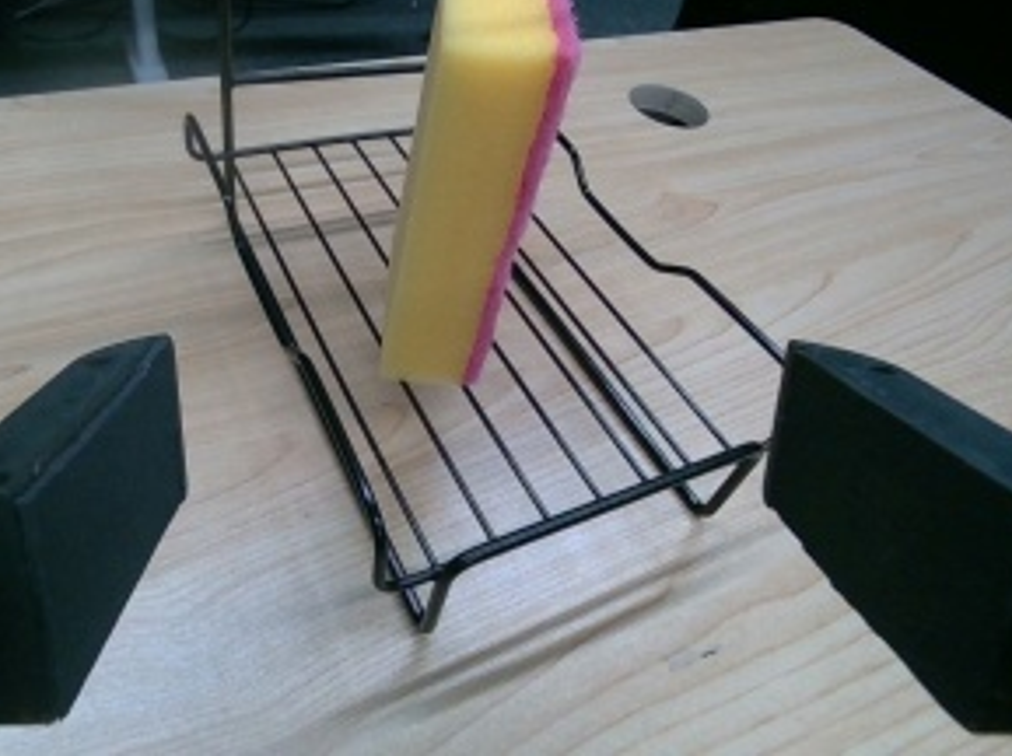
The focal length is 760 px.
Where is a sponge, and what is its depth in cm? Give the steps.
Pixel: (477, 141)
Endpoints: (410, 148), (541, 172)
Size in the image = sqrt((541 - 410)^2 + (172 - 148)^2) = 133 px
Physical size: about 3.1 cm
Depth = focal length * physical size / size in the image = 760 * 3.1 / 133 = 17.7 cm
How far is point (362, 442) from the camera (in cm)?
25.9
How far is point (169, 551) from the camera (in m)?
0.22
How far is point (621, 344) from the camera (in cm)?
31.0
